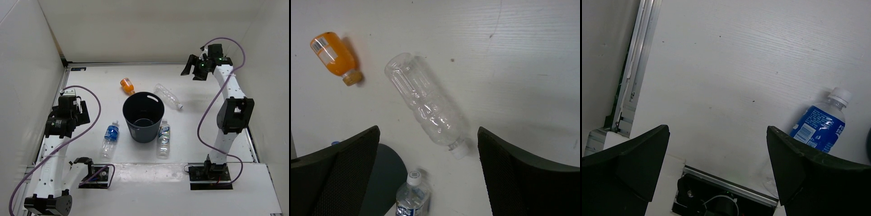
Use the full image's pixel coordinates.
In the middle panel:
Prompt: What's the z-distance of the bin at [387, 177] from the camera, in millimetres? Return JSON.
Response: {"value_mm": 402}

Prompt: Which one is deeper in the image, the white-blue labelled bottle at [412, 197] or pixel [410, 7]? Return JSON.
Response: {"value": "white-blue labelled bottle at [412, 197]"}

Prompt: How far away does pixel [518, 195] sit from the point where this was shot, in millimetres? Return JSON.
Response: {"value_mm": 75}

Prompt: What's the z-distance of pixel [486, 115] from the camera, in millimetres? Return JSON.
Response: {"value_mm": 308}

Prompt: Is the separation between pixel [566, 75] and the camera under 100 millimetres? Return JSON.
Response: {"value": false}

Prompt: What depth does the camera see pixel [371, 72] at, in millimetres? Return JSON.
Response: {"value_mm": 419}

Prompt: Next: pixel [352, 172] or pixel [537, 143], which is closer to the camera? Return JSON.
Response: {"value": "pixel [352, 172]"}

Prompt: Now find how far the bin at [387, 177] is from the white-blue labelled bottle at [412, 197]. Measure in millimetres. Return JSON.
Response: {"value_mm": 72}

